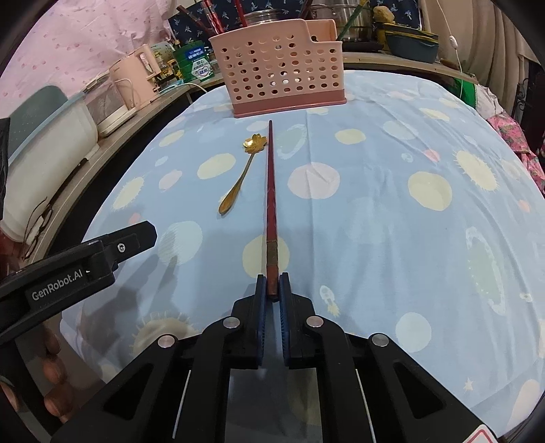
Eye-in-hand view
- the point at [307, 357] depth estimate: 6 centimeters
- the point at [164, 82] depth estimate: 72 centimeters
- the point at [327, 142] depth estimate: 21 centimeters
- the point at [362, 340] depth estimate: 7 centimeters
- the point at [316, 161] depth estimate: 19 centimeters
- the point at [163, 131] depth estimate: 37 centimeters
